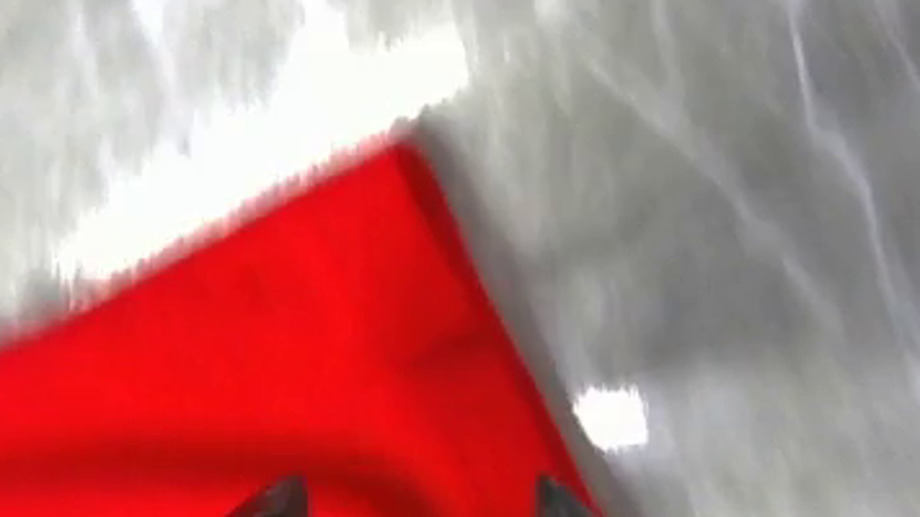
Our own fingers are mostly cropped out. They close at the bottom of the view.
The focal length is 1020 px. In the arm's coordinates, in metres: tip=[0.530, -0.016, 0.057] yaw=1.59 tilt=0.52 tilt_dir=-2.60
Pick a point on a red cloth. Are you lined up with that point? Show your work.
Red cloth: pixel (324, 345)
Spot straight below the gripper: (473, 409)
Gap right in the picture ≈ -0.027 m
Gap up in the picture ≈ 0.009 m
Picture right, in the arm's axes = (cos(yaw), sin(yaw)) = (cos(1.59), sin(1.59)) = (-0.019, 1.000)
Picture up, in the arm's axes = (-sin(yaw), cos(yaw)) = (-1.000, -0.019)
Move = gap right × picture right + gap up × picture up = -0.027 × (-0.019, 1.000) + 0.009 × (-1.000, -0.019) = (-0.008, -0.027) m
Target = tip + move = (0.530, -0.016) + (-0.008, -0.027) = (0.522, -0.043) m
Length of the move = √((-0.008)² + (-0.027)²) = 0.028 m
Lined up (within 0.02 m)? 0.028 ≥ 0.02, so no
